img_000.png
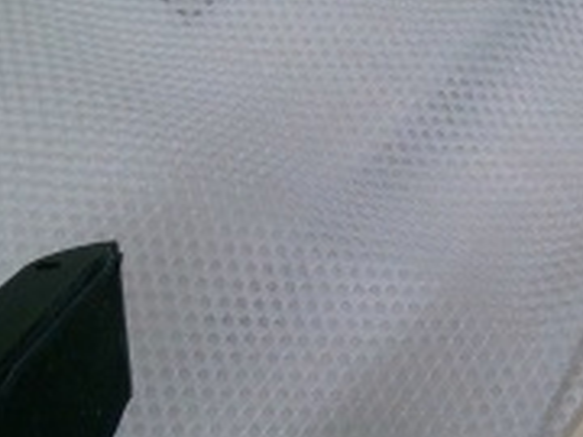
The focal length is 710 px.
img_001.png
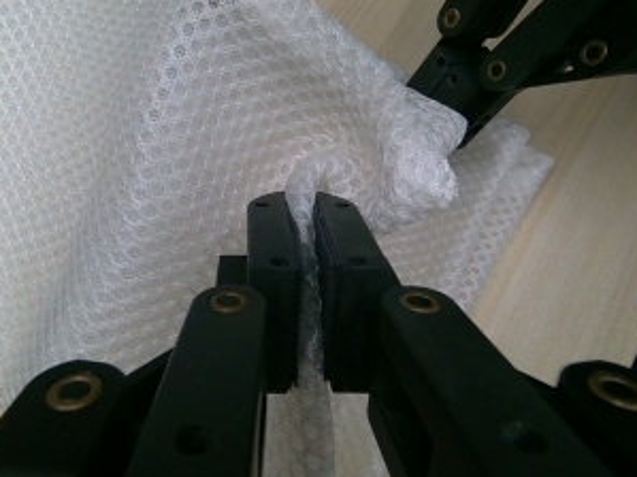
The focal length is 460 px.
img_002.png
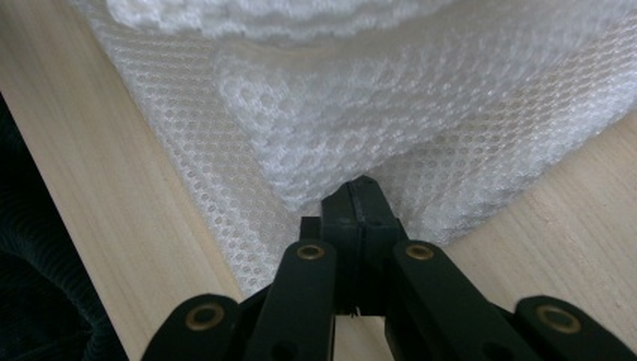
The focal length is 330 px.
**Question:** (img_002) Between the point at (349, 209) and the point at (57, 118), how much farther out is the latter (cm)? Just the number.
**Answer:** 6.1

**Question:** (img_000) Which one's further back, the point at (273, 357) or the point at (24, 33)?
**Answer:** point at (24, 33)

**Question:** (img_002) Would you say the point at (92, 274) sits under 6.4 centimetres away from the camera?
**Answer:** no

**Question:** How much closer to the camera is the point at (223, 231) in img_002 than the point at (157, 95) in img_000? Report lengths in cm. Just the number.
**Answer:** 9.2

